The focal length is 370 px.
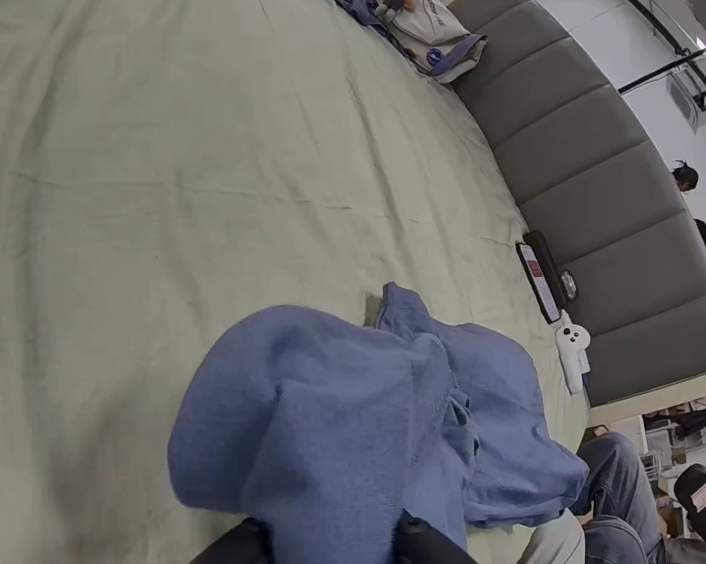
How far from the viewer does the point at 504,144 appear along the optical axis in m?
0.793

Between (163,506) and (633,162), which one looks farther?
(633,162)

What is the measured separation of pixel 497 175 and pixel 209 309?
74.0 cm

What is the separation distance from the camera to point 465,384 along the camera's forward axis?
255 millimetres

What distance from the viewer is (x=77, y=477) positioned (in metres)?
0.098

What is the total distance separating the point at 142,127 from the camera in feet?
0.630

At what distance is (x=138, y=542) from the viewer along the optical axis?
0.330ft

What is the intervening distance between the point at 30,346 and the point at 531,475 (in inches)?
12.50

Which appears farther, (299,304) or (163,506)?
(299,304)

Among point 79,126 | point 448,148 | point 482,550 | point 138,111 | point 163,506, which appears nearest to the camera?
point 163,506

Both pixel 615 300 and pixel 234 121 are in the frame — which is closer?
pixel 234 121

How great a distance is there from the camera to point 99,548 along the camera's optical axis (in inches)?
3.51

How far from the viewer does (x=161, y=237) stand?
173 millimetres

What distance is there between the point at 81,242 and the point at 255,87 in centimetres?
21.6

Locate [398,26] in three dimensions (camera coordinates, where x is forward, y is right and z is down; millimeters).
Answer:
(712, 104, -585)

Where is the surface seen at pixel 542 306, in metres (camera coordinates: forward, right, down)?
(0.602, 0.338, 0.034)

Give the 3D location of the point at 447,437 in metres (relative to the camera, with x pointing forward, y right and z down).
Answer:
(0.211, 0.061, 0.096)

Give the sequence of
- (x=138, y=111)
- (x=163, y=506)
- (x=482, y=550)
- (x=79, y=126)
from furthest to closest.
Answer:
1. (x=482, y=550)
2. (x=138, y=111)
3. (x=79, y=126)
4. (x=163, y=506)

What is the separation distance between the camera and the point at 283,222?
240 millimetres

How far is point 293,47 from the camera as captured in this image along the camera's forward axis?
38.3 cm

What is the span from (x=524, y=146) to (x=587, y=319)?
407 mm

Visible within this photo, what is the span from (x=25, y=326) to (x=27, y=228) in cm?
4.8

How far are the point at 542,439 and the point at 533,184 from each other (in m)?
0.651
